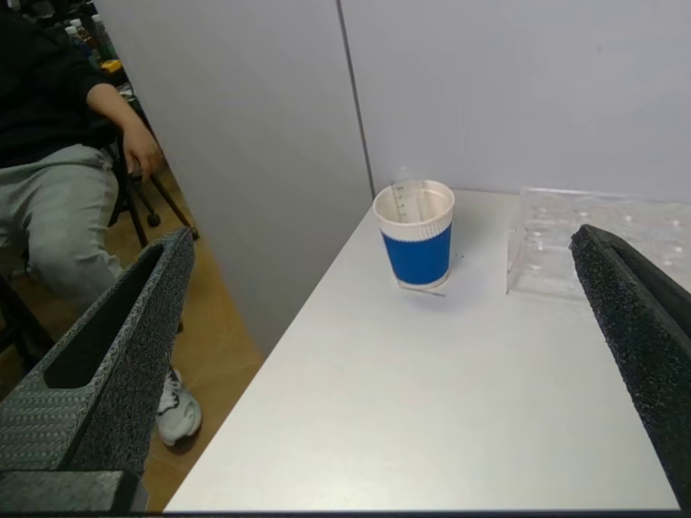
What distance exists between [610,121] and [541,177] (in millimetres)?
101

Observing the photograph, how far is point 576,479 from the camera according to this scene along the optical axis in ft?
1.087

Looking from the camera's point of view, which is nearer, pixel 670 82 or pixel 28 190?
pixel 670 82

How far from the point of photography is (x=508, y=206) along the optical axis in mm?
608

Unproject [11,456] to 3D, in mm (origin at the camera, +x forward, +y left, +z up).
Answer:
(64, 45, -26)

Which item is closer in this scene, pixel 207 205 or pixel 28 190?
pixel 207 205

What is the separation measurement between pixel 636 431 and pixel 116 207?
161.7 centimetres

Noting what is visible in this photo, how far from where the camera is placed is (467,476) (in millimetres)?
348

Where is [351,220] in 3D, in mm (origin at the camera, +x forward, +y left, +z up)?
(795, -9, 64)

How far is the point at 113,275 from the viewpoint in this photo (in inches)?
49.28

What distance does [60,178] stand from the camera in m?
1.337

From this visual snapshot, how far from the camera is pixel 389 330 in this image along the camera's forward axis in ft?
1.571

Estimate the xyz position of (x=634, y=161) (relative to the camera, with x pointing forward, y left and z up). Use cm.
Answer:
(52.4, -32.0, 10.8)

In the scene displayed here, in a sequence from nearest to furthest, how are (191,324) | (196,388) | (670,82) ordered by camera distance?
(670,82)
(196,388)
(191,324)

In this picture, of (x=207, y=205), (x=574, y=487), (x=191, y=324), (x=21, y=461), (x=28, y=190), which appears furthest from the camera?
(x=191, y=324)

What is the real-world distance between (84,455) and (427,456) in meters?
0.336

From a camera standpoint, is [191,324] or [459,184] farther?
[191,324]

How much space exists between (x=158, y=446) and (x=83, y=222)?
26.29 inches

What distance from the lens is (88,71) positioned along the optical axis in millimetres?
1476

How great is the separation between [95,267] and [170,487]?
0.614 m

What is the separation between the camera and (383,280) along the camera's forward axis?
1.780 feet

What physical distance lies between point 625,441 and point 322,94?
522mm

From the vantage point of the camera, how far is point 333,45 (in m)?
0.591
